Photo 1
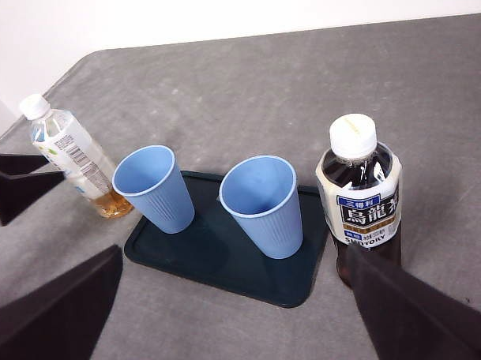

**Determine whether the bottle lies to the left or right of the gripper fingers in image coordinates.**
left

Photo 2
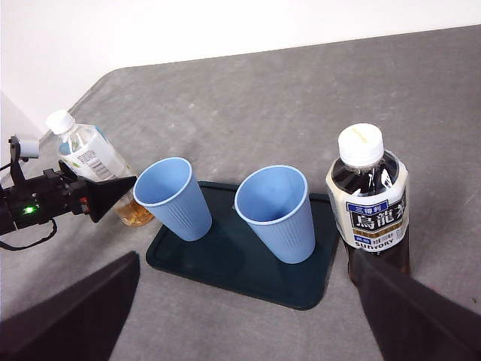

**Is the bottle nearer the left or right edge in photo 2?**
right

